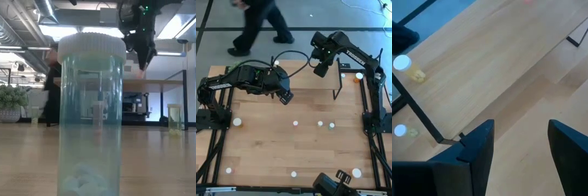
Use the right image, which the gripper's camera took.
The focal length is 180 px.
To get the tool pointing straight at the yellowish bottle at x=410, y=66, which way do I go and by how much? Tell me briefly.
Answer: I'd say 0.161m to the left and 0.009m up.
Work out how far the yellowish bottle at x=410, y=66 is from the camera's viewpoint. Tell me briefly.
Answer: 0.281m from the camera.
